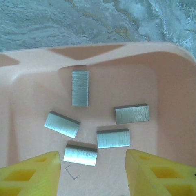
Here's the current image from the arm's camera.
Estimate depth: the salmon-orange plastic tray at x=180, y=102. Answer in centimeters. 9.8 cm
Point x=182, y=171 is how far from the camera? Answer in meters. 0.067 m
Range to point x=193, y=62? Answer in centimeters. 8.2 cm
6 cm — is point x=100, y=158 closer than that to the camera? no
